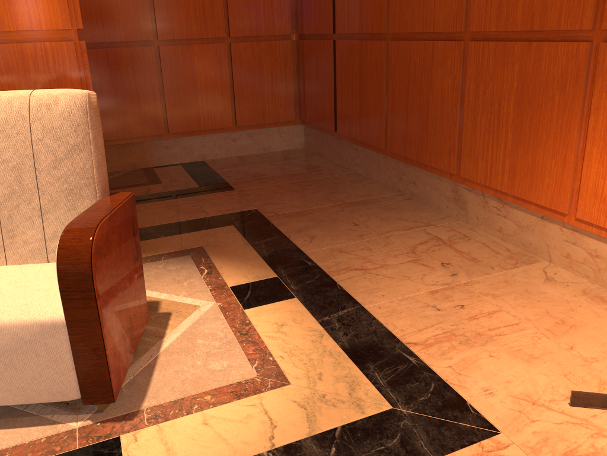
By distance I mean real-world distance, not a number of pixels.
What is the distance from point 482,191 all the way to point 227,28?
2.84m

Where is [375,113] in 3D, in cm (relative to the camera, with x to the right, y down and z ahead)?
(53, -68, 383)

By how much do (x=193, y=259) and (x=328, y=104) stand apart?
2254 millimetres

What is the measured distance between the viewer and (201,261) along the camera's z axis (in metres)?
2.76

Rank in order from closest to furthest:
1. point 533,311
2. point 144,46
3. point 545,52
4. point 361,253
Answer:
point 533,311 → point 545,52 → point 361,253 → point 144,46

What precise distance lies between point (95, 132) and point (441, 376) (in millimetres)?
1481

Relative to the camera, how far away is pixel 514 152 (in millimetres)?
2639

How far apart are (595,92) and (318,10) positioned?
9.07ft

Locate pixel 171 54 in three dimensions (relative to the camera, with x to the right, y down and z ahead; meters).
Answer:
(-1.14, -1.31, 4.53)

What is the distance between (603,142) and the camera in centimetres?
218

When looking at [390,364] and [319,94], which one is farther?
[319,94]

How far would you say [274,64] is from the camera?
4.91 meters

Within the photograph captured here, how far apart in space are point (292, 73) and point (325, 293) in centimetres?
310

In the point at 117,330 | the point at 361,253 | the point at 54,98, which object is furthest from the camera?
the point at 361,253

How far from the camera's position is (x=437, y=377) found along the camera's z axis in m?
1.79

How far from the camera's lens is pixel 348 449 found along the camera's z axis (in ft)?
4.90

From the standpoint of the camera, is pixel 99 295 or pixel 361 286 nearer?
pixel 99 295

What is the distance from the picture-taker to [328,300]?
2316 mm

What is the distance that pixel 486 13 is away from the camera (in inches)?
105

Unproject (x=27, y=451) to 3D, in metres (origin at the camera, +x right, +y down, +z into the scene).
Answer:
(-0.80, 0.71, 1.53)

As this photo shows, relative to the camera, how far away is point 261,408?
5.47 feet

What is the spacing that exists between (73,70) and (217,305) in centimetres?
121

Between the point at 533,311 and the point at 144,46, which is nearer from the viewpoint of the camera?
the point at 533,311
